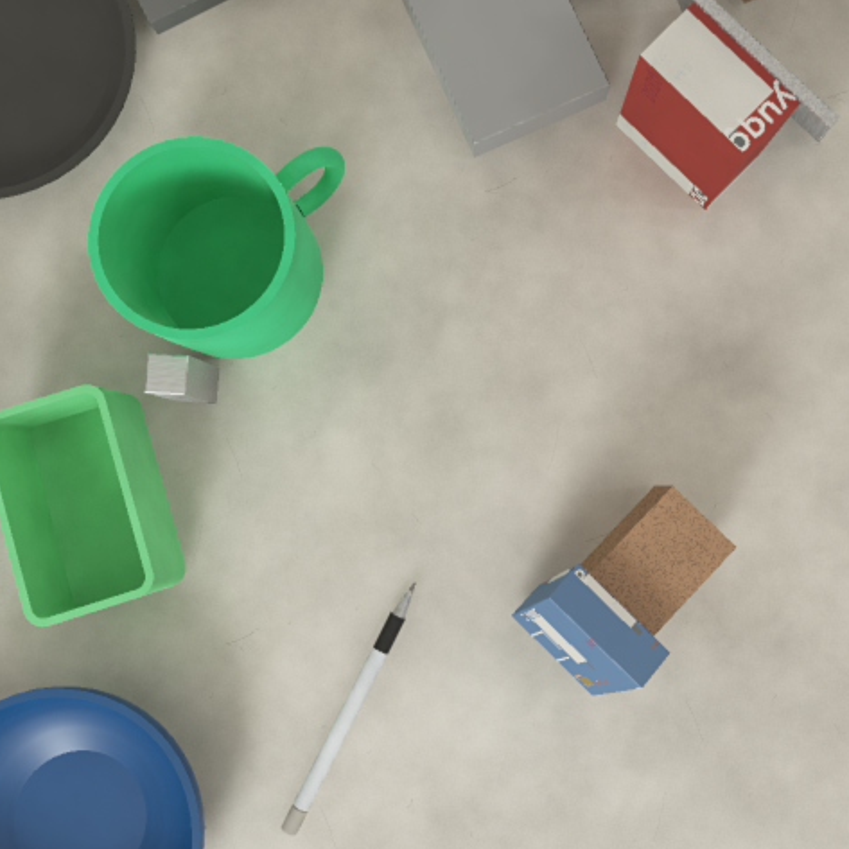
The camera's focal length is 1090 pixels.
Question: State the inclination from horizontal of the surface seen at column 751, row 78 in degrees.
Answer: approximately 0 degrees

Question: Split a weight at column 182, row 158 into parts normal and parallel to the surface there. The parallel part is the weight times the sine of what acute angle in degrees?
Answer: approximately 90 degrees

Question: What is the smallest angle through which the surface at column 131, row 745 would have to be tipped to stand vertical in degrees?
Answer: approximately 63 degrees

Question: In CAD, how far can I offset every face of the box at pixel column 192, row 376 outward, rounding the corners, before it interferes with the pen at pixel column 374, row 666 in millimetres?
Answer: approximately 140 mm

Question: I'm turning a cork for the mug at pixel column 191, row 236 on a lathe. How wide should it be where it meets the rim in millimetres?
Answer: approximately 85 mm

